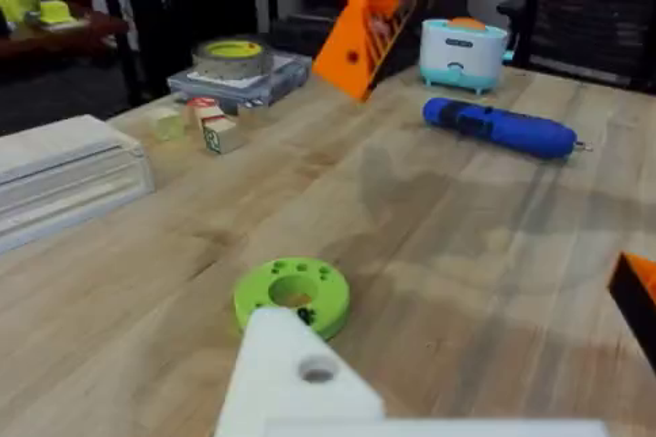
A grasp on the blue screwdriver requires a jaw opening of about 4.2 cm.
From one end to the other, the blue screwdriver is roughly 23.2 cm.
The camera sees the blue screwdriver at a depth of 61.9 cm.
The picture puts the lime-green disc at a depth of 40.1 cm.
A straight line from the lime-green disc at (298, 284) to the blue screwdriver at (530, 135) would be 37.6 cm long.
